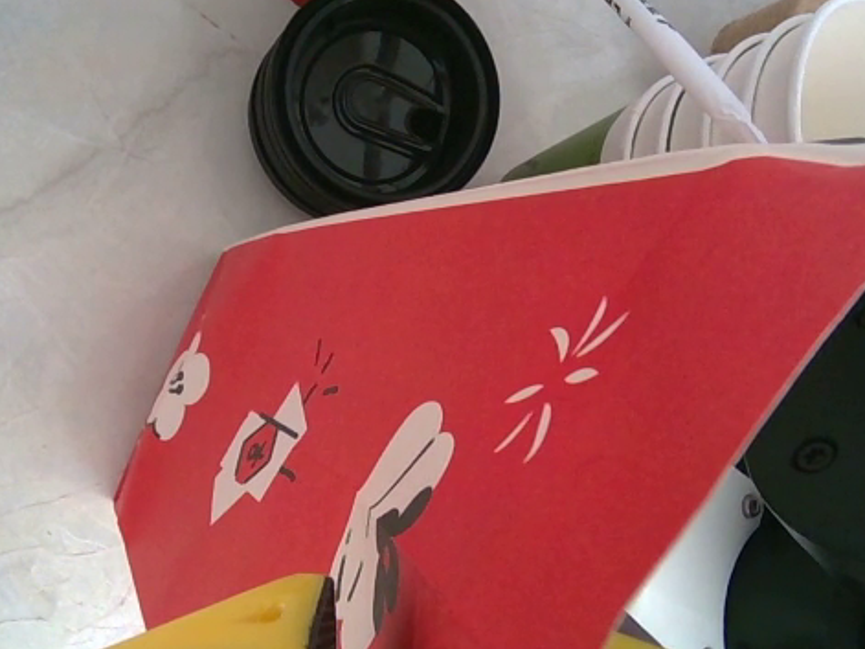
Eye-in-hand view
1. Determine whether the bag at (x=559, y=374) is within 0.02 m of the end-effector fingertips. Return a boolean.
False
